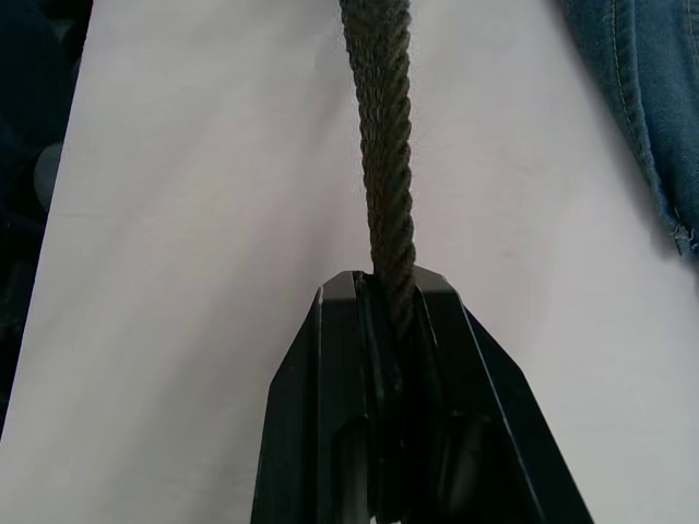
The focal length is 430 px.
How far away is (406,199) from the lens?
0.233 feet

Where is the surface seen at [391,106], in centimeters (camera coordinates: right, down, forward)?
(0.7, -2.4, 6.9)

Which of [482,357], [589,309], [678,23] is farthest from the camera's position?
[678,23]

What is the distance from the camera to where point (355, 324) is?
66 millimetres

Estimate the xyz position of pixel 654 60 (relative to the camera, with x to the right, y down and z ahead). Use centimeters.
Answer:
(15.7, -10.0, 21.4)

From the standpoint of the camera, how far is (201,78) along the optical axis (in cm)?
23.7

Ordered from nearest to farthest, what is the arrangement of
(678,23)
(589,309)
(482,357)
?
(482,357), (589,309), (678,23)

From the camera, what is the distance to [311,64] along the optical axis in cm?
23.6

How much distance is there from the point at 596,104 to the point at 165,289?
0.230m

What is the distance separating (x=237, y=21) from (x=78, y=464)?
240 mm

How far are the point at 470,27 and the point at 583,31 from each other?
0.202 ft

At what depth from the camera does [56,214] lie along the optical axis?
204mm

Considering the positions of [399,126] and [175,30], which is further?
[175,30]

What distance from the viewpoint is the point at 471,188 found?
7.87 inches

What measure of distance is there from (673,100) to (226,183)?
8.67 inches

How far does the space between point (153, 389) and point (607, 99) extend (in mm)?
253

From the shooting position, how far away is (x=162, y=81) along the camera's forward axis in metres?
0.237

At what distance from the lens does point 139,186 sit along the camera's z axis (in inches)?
8.31

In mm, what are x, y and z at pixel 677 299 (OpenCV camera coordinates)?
(137, 17, 174)

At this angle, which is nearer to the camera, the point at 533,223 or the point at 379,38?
the point at 379,38

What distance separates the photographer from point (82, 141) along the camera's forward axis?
22.3 centimetres

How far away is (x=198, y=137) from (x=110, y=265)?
78 mm
